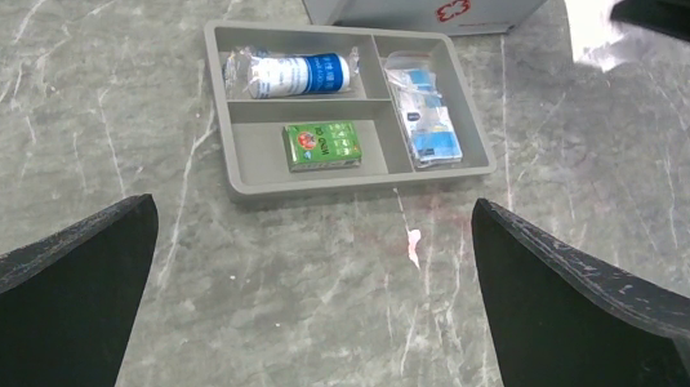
Determine whether the green box at (320, 143) is narrower than 9 cm.
Answer:
Yes.
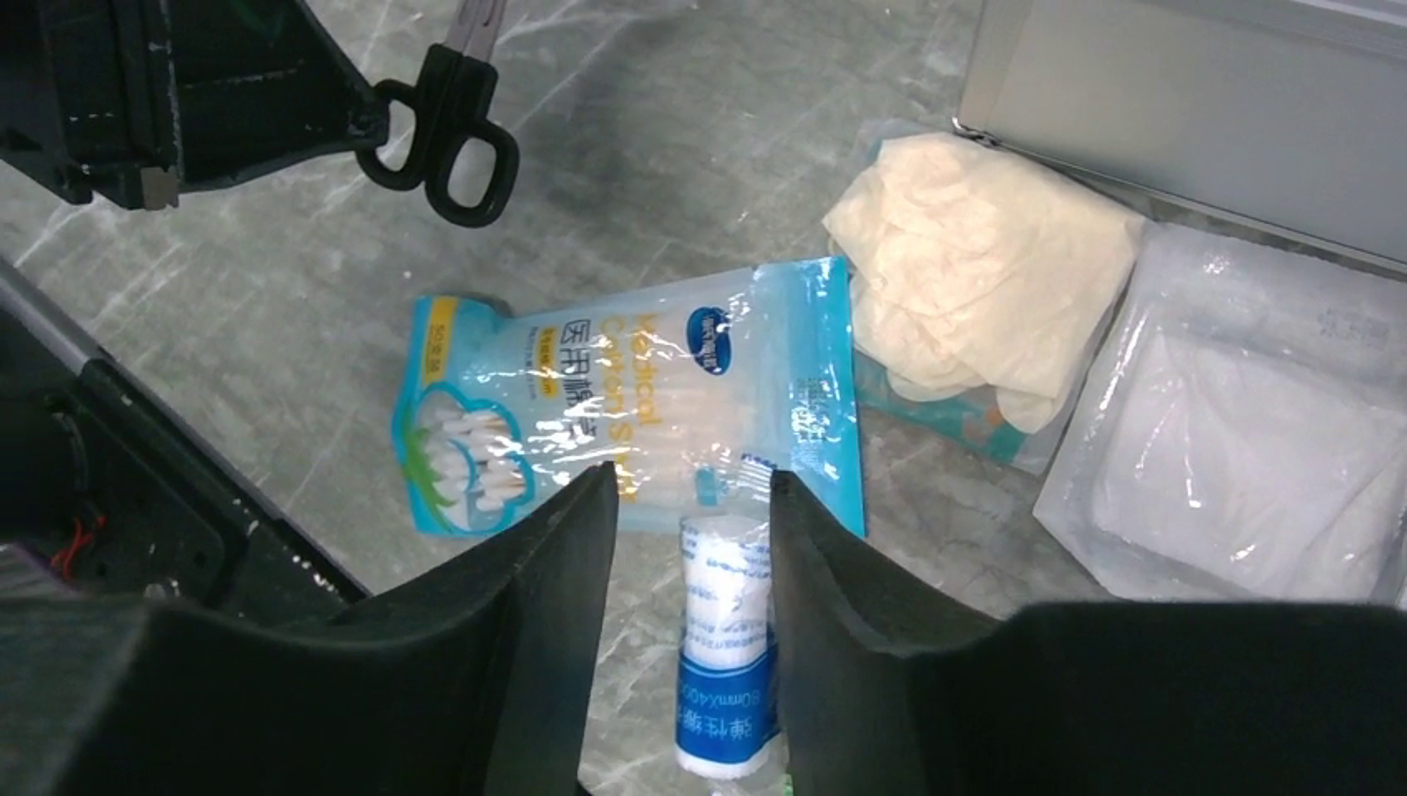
Determine whether the gloves at (979, 249) is narrower than 20 cm.
Answer:
Yes.
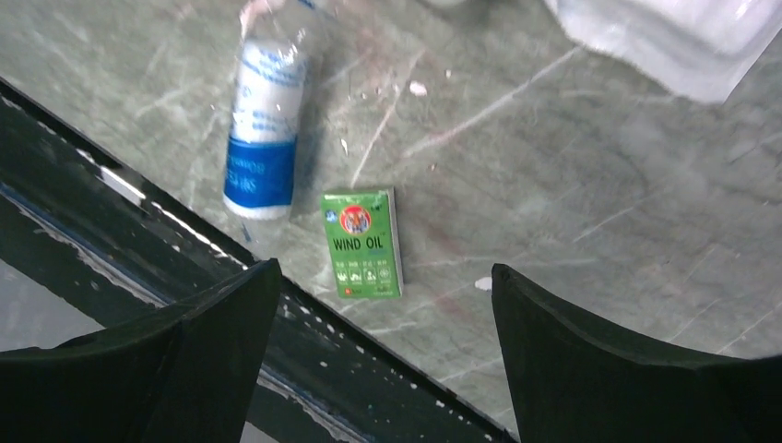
Determine whether the blue-and-white tube at (262, 128) is narrower than 1.2 cm.
Answer:
No.
